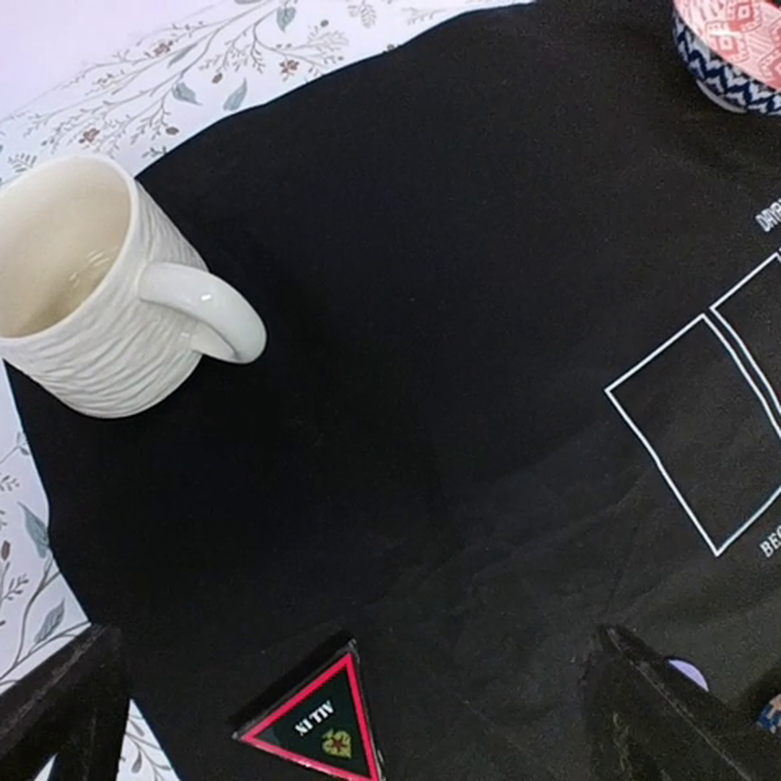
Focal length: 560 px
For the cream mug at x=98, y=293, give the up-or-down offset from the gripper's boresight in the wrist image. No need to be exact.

up 0.04 meters

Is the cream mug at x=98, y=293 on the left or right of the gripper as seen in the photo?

left

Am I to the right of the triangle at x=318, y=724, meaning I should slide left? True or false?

true

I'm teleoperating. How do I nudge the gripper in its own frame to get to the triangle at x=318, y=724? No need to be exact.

left 0.01 meters, down 0.12 meters, forward 0.06 meters

